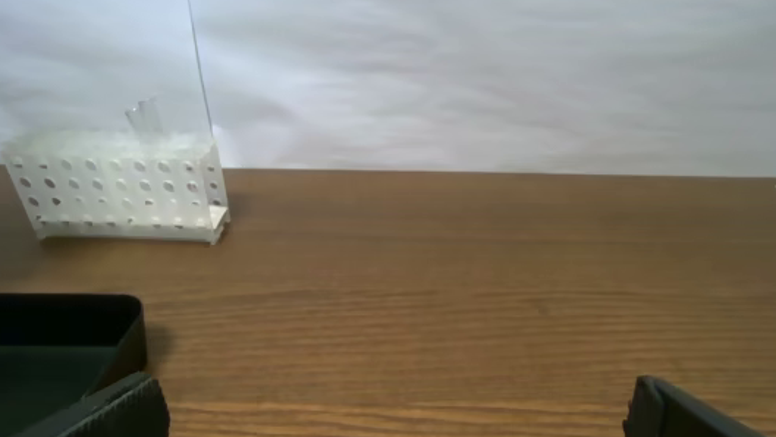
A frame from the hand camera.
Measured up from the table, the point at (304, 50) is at 0.148 m.
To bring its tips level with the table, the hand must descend 0.173 m.
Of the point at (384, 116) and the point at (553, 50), the point at (553, 50) is higher.
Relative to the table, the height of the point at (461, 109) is 0.084 m.
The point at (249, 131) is 0.051 m above the table.
